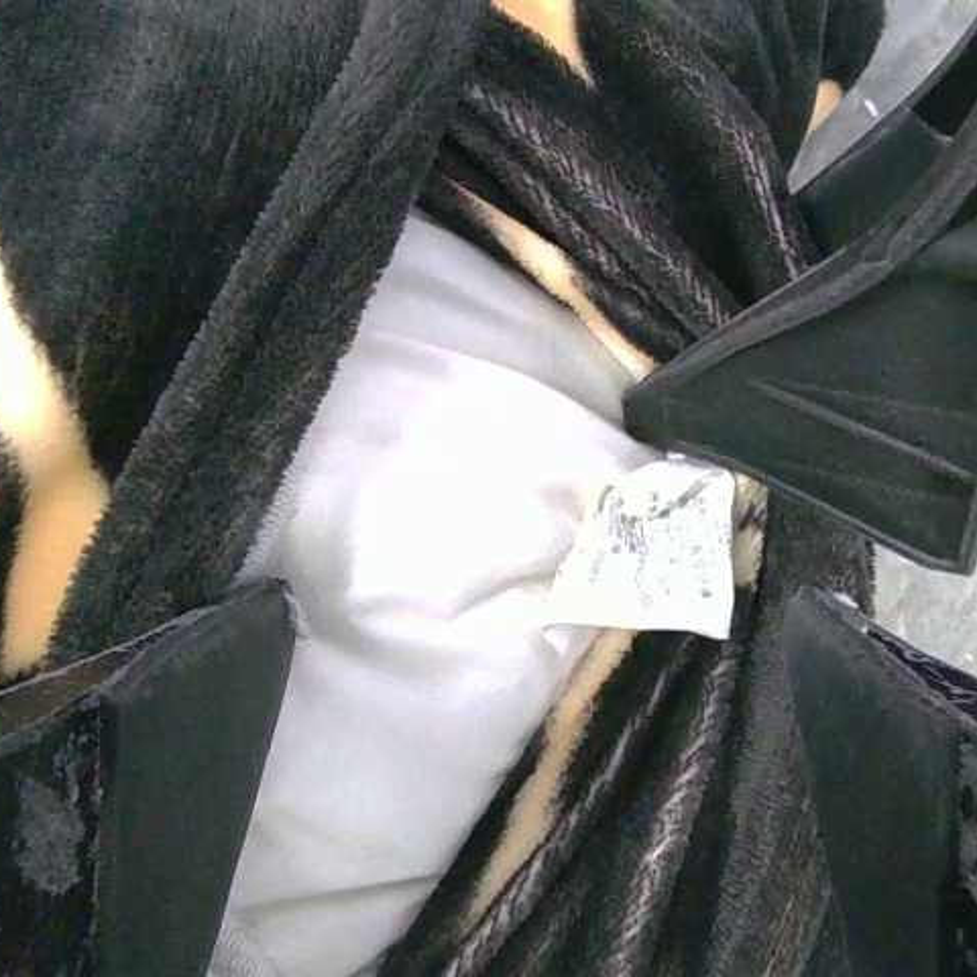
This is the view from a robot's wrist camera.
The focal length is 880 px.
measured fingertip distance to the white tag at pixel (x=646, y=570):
4 centimetres
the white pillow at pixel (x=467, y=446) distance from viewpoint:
17 centimetres
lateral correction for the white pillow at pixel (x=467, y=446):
left
